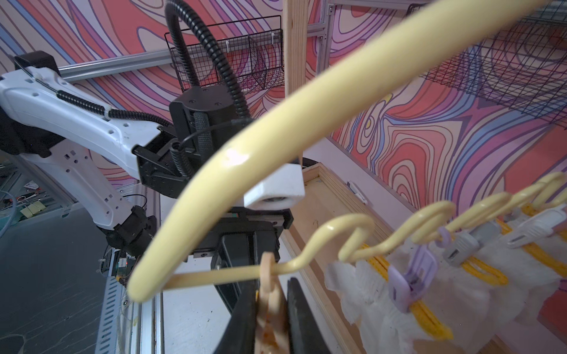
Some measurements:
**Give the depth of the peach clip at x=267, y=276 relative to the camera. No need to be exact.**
About 8 cm.

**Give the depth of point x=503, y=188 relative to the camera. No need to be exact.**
About 43 cm.

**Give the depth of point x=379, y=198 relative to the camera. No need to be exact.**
About 64 cm.

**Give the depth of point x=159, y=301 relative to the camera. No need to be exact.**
About 46 cm.

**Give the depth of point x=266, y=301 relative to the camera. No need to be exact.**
About 7 cm.

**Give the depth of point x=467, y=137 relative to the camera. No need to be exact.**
About 46 cm.

